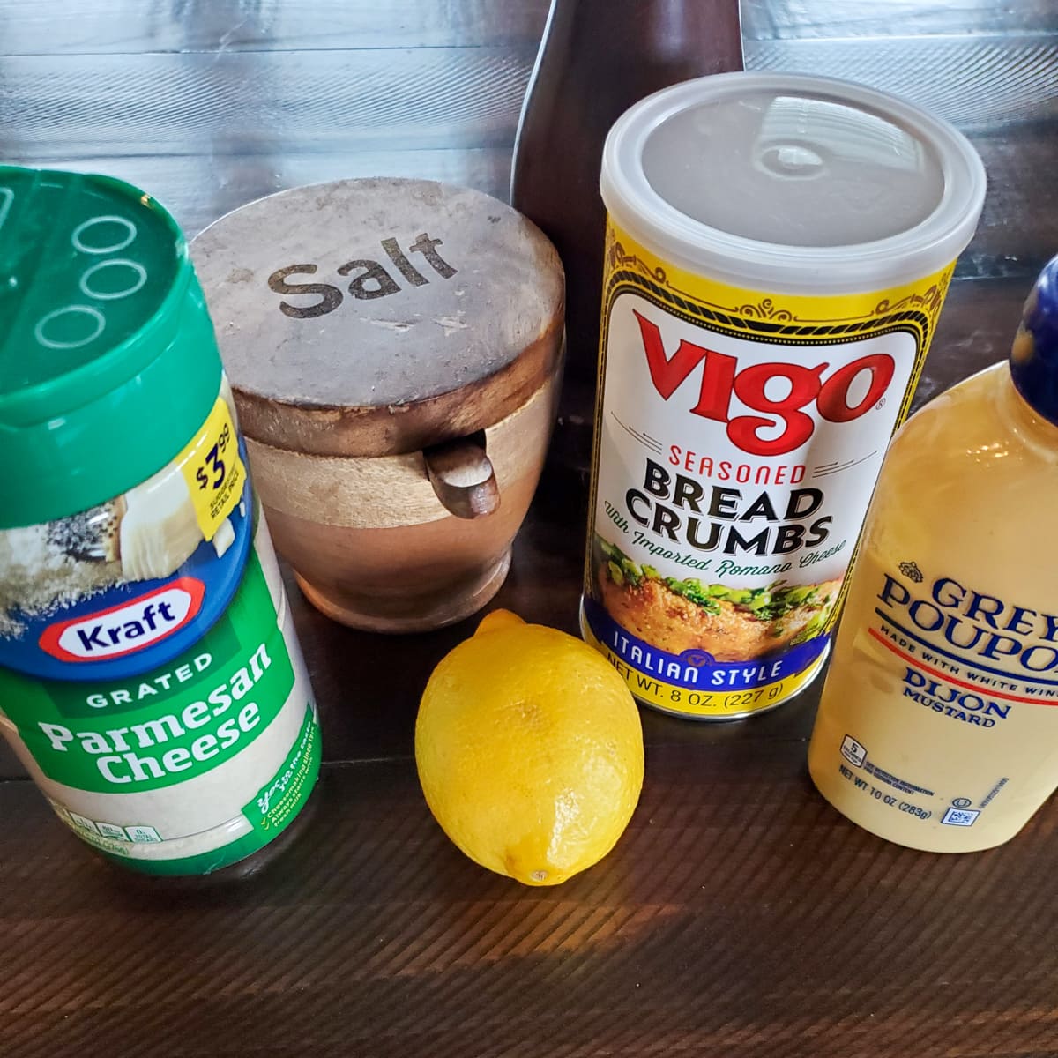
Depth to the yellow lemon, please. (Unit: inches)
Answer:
Depth: 15.1 in.
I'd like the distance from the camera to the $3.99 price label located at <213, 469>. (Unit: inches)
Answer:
The $3.99 price label located at <213, 469> sits about 13.3 in away.
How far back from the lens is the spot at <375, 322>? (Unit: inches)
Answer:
15.8 in, roughly.
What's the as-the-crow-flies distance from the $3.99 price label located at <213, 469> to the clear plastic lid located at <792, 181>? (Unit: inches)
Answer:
~5.5 in
